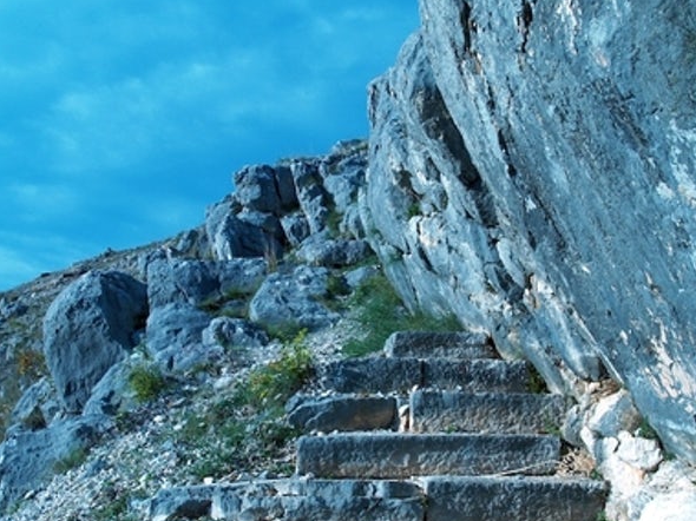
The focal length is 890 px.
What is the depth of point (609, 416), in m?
4.816
